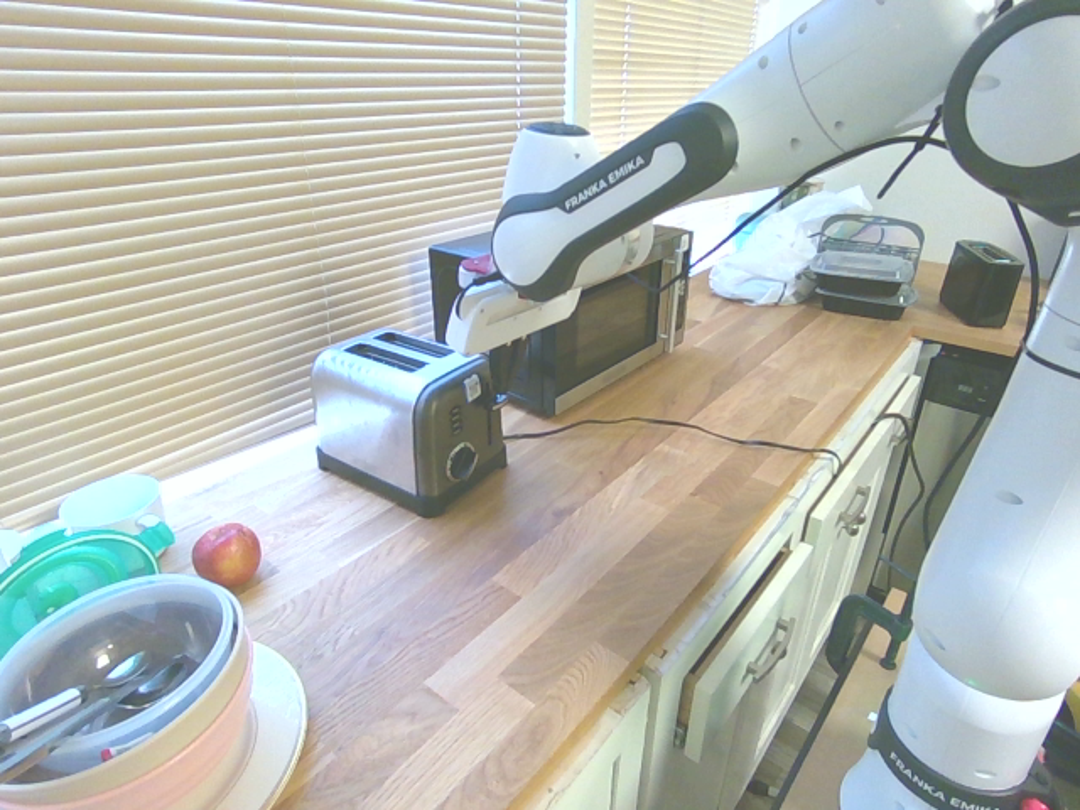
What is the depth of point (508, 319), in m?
0.80
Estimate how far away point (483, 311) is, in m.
0.76
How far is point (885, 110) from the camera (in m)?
0.46
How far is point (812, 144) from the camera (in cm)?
49.2
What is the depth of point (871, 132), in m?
0.48
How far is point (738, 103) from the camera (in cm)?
49.7
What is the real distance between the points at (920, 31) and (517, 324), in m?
0.50
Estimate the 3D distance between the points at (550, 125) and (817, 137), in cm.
29.7
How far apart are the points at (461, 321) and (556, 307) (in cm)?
15.3
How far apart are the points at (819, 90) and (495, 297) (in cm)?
39.1
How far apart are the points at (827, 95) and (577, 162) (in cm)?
26.8
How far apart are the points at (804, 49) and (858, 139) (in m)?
0.07
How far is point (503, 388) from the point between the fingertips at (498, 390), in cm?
1.7
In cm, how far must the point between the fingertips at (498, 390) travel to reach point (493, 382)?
1.9
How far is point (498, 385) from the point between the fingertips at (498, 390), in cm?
2.0
